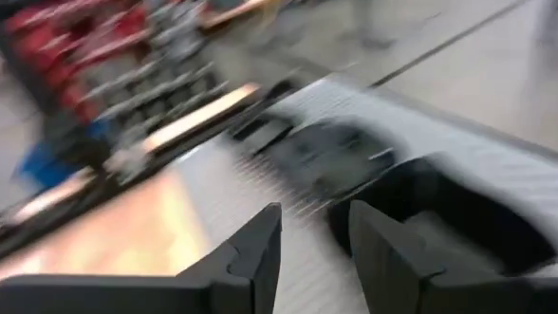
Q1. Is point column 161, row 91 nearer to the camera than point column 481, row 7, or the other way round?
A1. point column 161, row 91

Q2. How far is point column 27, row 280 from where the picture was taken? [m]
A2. 0.04 m

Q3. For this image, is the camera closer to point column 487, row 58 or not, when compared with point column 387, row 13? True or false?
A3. true

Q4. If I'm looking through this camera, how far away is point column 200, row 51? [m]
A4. 2.07 m

